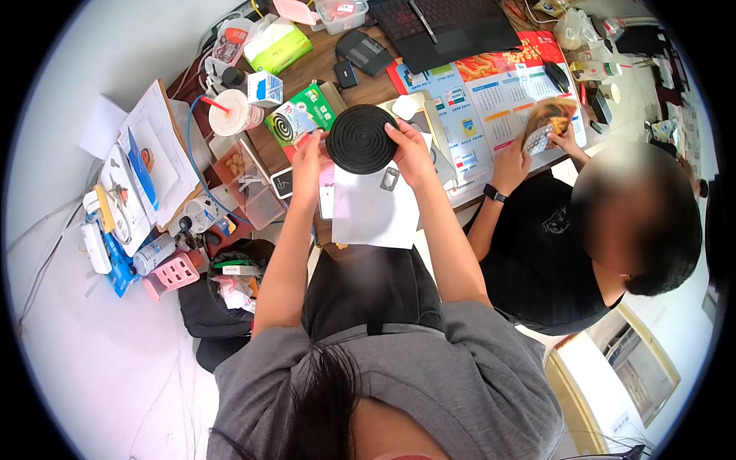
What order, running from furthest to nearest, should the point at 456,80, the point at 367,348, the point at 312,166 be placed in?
the point at 456,80 → the point at 312,166 → the point at 367,348

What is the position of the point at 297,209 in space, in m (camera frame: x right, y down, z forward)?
(-0.100, -0.041, 0.344)

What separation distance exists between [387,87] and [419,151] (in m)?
0.228

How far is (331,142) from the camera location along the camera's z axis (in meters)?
0.359

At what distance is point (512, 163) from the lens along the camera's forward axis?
419 millimetres

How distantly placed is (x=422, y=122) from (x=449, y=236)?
27.4 centimetres

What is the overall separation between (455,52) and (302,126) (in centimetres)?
39.9

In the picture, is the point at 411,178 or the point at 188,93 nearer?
the point at 411,178

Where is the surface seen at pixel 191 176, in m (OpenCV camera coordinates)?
(-0.379, -0.134, 0.401)

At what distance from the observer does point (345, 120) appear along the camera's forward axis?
34.9 centimetres

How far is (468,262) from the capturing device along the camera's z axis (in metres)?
0.351

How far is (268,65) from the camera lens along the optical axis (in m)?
0.366

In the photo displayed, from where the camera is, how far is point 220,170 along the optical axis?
54.0 cm

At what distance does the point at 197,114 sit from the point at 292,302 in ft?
2.036

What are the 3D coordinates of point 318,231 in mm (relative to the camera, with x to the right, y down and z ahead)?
(-116, -14, 595)

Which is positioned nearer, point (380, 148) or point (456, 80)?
point (380, 148)

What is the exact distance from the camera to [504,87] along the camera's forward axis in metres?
0.430

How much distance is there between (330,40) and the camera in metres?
0.392

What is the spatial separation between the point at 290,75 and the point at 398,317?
0.581m

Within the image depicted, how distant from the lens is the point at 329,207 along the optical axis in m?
0.556

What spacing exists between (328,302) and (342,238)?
0.539 feet

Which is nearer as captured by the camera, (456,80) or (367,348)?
(367,348)

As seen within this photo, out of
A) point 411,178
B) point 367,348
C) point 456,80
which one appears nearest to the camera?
point 367,348
